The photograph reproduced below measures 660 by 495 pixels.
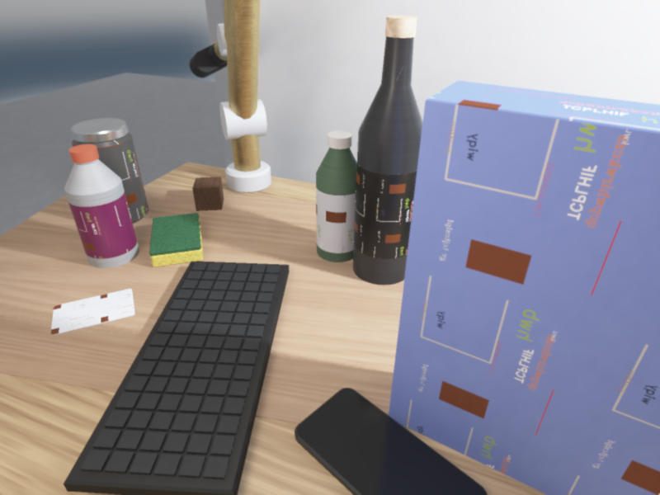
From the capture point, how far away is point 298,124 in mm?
1061

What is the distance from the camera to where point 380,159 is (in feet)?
1.59

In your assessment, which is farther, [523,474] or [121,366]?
[121,366]

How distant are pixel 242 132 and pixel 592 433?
2.086 ft

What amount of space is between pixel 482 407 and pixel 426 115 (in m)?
0.22

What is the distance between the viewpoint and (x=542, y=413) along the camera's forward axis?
1.023ft

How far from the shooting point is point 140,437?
0.37 meters

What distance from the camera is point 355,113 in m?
1.00

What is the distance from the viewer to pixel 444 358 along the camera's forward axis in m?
0.34

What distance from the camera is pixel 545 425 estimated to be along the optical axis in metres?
0.32

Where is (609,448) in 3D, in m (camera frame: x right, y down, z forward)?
(0.184, 0.133, 0.297)

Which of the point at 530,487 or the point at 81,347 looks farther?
the point at 81,347

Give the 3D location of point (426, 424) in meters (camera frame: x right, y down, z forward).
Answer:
(0.081, 0.149, 0.379)

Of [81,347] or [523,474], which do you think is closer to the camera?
[523,474]

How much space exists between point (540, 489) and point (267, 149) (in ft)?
3.11

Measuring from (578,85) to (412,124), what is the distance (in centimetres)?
52.7

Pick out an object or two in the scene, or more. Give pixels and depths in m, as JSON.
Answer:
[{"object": "bottle", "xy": [336, 200], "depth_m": 0.564}, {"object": "sponge", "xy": [176, 240], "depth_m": 0.613}]

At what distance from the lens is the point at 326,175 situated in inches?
21.88
